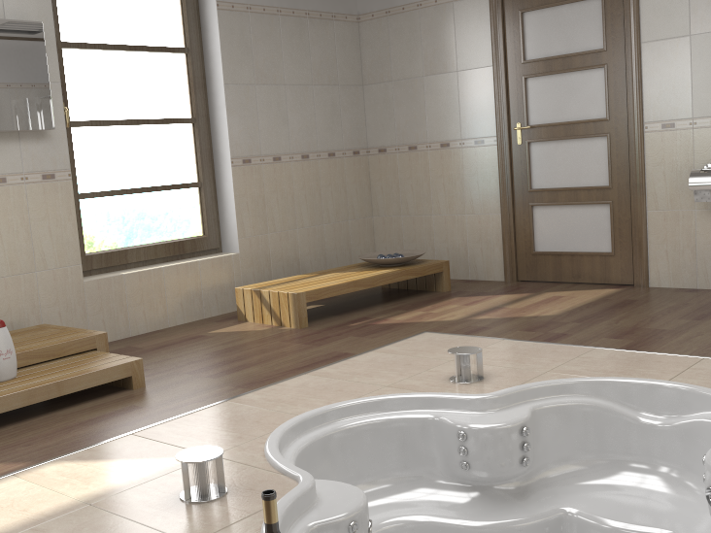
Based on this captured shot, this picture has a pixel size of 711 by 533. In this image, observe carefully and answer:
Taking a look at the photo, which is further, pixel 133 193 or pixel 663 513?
pixel 133 193

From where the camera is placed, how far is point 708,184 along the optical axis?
528 centimetres

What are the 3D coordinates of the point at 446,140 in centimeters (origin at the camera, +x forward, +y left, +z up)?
(660, -69, 96)

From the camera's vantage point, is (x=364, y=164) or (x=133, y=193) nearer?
(x=133, y=193)

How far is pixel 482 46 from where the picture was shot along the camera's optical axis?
628 cm

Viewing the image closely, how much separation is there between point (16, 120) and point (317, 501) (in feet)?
9.99

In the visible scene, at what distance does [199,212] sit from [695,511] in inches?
151

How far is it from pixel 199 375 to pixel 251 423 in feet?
3.05

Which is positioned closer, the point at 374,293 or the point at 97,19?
the point at 97,19

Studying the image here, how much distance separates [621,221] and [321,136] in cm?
230

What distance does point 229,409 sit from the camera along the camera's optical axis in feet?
11.8

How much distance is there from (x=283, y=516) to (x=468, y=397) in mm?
1237

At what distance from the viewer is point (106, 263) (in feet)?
17.7

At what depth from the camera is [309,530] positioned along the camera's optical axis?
2.50m

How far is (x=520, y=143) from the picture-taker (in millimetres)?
6217

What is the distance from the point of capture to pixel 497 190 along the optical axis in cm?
638

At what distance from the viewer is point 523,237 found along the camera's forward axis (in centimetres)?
632

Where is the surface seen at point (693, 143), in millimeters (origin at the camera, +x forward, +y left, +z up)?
(5452, -2086, 764)

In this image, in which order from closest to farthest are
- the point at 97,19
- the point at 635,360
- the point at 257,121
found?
the point at 635,360 → the point at 97,19 → the point at 257,121

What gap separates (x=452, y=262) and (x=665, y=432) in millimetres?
3390

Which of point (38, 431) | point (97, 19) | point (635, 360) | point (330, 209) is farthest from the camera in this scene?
point (330, 209)

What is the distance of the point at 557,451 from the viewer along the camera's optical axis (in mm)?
3567

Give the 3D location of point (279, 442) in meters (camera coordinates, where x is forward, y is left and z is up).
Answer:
(3.09, 0.28, -0.63)
